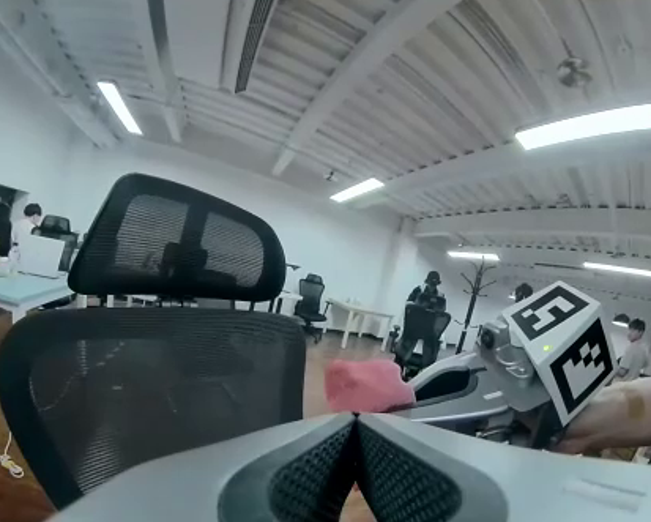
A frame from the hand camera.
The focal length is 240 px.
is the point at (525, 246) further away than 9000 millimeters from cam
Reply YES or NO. NO
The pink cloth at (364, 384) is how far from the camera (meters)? 0.171 meters
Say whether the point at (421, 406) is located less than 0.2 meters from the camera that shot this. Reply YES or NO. YES
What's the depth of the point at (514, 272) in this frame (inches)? 150.0 inches
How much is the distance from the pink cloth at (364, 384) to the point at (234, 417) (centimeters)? 24.5 centimeters
